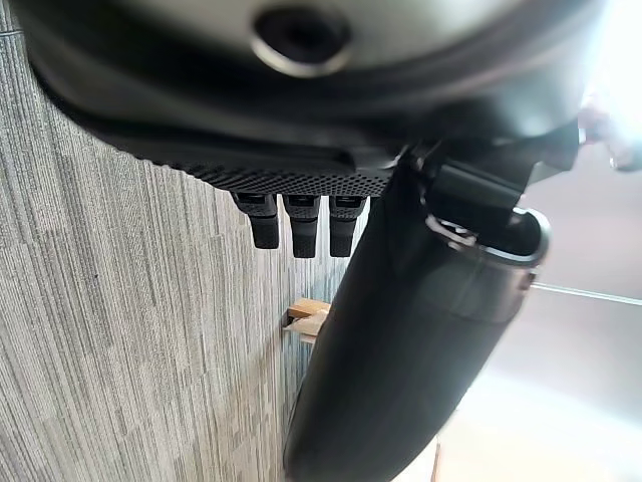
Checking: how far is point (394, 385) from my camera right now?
2.9 inches.
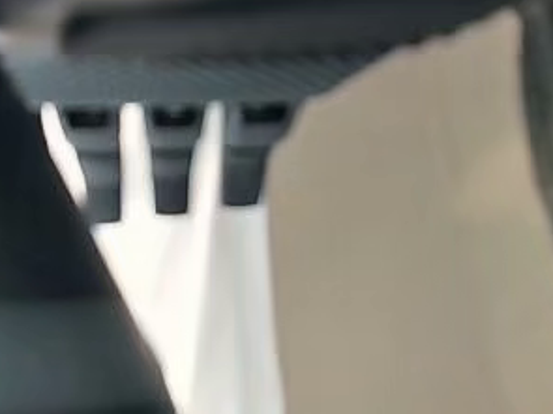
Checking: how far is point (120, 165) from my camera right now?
5.3 inches.
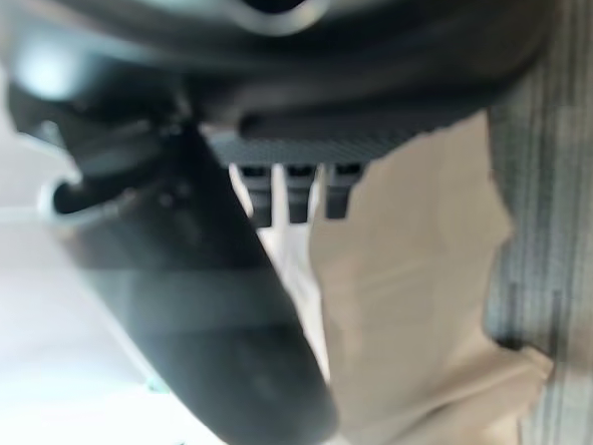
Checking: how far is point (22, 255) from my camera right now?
42.3 inches.
